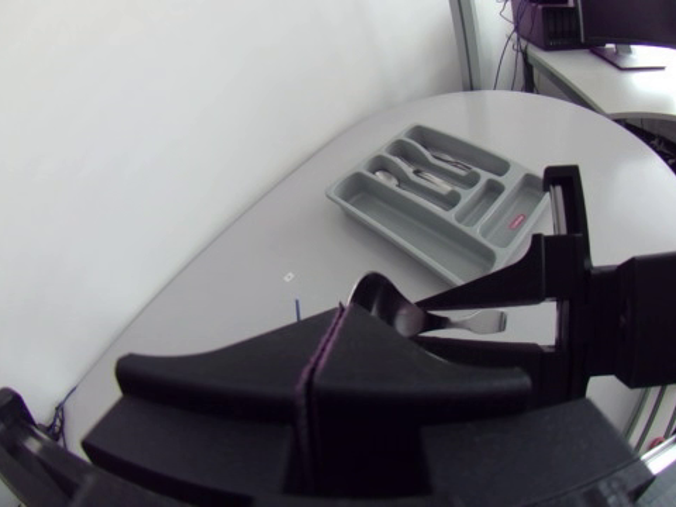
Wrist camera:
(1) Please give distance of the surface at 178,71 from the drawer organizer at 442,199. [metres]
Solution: 0.60 metres
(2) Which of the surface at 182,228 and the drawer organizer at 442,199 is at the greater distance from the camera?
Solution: the surface at 182,228
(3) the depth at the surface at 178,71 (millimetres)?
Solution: 523 millimetres
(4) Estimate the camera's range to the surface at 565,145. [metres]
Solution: 0.56 metres
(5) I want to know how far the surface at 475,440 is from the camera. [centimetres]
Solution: 4 centimetres
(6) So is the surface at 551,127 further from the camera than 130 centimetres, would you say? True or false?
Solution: false
